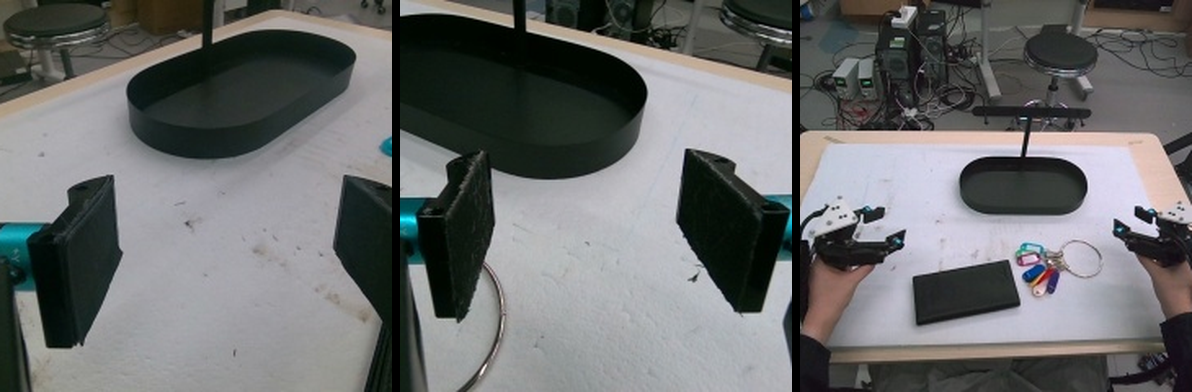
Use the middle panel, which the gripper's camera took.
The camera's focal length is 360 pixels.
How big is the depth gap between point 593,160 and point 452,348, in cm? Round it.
That's about 8 centimeters.

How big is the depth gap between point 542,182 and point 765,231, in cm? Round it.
That's about 16 centimeters.

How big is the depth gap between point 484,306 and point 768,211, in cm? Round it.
That's about 9 centimeters.

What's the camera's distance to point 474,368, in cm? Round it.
Roughly 15 centimeters.

